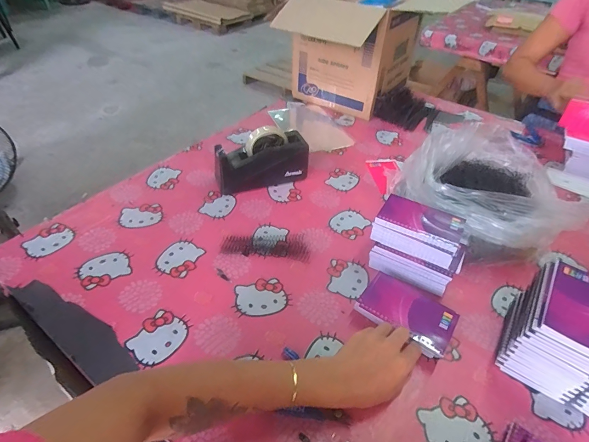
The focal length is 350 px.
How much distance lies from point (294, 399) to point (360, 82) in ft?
2.96

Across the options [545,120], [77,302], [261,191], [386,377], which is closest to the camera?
[386,377]

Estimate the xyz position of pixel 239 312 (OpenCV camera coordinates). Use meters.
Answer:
(-0.087, 0.145, 0.553)

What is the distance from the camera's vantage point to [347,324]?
545mm

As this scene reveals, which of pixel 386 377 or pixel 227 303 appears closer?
pixel 386 377

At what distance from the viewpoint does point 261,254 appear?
64.5cm

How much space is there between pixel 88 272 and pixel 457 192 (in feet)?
2.10

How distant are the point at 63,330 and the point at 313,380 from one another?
15.25 inches

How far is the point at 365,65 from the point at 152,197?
68.5 centimetres

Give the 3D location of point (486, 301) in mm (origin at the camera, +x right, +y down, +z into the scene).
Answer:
(324, 135, 589)

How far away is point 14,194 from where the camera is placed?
7.332 ft

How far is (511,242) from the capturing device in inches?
23.47

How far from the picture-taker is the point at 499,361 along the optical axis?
49.8 centimetres

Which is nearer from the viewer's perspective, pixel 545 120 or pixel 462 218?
pixel 462 218

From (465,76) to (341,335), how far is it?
253.2 centimetres

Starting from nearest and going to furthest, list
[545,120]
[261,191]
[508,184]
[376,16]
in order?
[508,184] → [261,191] → [376,16] → [545,120]

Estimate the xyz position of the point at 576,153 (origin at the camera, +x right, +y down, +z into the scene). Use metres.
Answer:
(0.708, -0.170, 0.877)

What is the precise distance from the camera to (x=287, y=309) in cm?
55.8

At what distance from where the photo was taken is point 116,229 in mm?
685

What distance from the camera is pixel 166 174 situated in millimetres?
823

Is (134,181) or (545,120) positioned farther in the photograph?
(545,120)

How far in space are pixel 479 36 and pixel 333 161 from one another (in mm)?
1689

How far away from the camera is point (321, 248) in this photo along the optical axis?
2.185ft
